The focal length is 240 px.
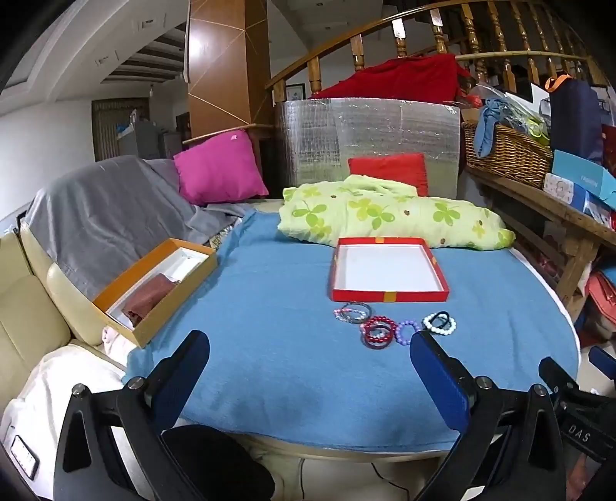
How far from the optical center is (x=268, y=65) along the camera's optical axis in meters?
1.05

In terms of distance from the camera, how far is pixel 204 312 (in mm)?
506

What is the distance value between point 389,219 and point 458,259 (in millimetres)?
251

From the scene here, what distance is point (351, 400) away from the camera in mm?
320

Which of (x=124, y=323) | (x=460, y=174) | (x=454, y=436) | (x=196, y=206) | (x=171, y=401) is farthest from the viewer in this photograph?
(x=460, y=174)

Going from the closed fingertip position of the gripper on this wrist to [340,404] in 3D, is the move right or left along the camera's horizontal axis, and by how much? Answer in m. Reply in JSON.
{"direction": "right", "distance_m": 0.050}

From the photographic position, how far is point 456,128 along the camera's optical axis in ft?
2.96

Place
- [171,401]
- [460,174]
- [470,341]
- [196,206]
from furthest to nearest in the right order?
[460,174] > [196,206] > [470,341] > [171,401]

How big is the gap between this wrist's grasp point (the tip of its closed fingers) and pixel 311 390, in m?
0.27

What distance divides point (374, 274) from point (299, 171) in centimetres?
92.8

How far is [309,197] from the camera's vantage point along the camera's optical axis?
791 millimetres

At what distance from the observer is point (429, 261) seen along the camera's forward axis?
1.954 feet

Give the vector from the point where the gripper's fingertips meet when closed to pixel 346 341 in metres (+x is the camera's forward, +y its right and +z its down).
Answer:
(0.279, 0.070, 0.104)

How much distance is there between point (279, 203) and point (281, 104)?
60.5 cm

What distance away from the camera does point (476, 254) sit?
622mm

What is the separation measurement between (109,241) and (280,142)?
100.8cm

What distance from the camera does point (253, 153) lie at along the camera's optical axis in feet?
3.33

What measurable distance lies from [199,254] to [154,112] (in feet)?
16.92

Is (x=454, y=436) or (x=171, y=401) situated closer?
(x=171, y=401)

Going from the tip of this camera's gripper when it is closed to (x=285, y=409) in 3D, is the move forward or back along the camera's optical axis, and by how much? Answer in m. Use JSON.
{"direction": "forward", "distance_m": 0.199}

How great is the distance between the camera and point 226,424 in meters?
0.33

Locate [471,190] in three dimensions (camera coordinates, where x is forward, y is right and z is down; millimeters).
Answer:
(1094, 954, -437)

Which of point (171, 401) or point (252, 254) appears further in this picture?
point (252, 254)

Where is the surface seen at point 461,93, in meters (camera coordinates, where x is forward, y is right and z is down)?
(0.808, 0.819, -0.918)

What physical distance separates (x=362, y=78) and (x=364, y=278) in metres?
1.08

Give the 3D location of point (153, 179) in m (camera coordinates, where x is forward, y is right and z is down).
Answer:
(0.773, -0.636, -0.352)
